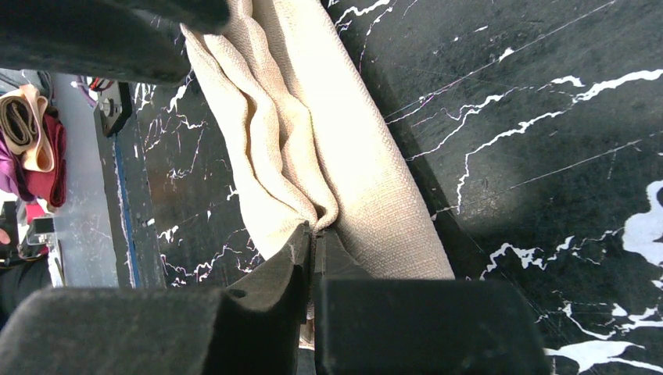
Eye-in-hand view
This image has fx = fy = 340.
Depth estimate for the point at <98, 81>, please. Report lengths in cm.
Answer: 37.8 centimetres
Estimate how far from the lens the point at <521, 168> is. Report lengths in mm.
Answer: 105 millimetres
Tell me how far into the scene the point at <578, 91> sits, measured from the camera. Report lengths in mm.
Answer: 94 millimetres
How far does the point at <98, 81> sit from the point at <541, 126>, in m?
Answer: 0.441 metres
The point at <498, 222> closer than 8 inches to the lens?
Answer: yes
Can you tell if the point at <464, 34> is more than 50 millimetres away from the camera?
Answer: yes
